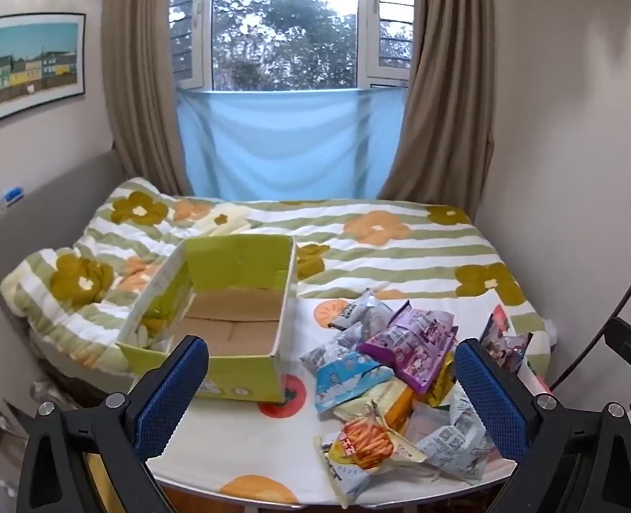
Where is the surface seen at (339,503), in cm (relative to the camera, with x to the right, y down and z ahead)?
(2.7, 34.0, 29.3)

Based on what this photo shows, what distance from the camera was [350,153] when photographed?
5.506 ft

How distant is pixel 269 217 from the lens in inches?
59.09

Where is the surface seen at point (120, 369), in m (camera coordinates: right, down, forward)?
(-0.628, 0.354, 0.727)

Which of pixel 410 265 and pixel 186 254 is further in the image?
pixel 410 265

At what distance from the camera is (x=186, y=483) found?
30.8 cm

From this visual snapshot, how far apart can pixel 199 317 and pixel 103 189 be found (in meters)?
1.332

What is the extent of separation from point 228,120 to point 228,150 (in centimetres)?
19.2

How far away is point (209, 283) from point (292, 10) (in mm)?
1613

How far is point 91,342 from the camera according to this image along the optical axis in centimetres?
76.8

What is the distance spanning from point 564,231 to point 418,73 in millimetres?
1038

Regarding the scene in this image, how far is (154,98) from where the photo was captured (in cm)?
133.3

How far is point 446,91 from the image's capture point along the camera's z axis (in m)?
1.265

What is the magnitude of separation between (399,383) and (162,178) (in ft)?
5.647

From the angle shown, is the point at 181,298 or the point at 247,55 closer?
the point at 181,298

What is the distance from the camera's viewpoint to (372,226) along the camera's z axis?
1.413 meters

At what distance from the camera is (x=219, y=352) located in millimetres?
535

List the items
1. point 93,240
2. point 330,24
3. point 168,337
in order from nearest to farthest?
point 168,337
point 93,240
point 330,24

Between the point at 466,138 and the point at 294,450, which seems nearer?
the point at 294,450

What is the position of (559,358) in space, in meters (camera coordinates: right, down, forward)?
(0.883, 0.375, 0.737)

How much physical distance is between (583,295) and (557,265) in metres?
0.186

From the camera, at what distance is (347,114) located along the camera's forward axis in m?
1.563

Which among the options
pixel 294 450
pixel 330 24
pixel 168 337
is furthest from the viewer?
pixel 330 24
